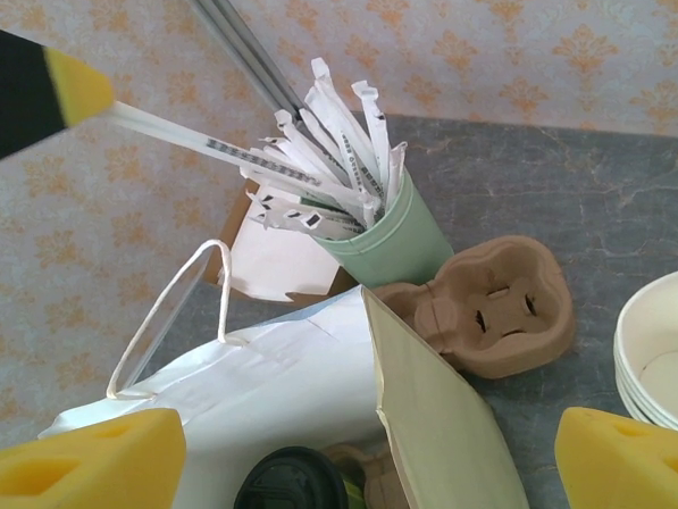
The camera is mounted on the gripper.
I need the approach-axis distance from the fingertips to the green cup.
Answer:
11.0 in
how far up or down should you move the gripper, in its own frame, to line up on the takeout coffee?
Answer:
Down by 8.4 in
Sideways, where's the paper bag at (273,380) compared to the fingertips?
Answer:
Left by 2.3 in
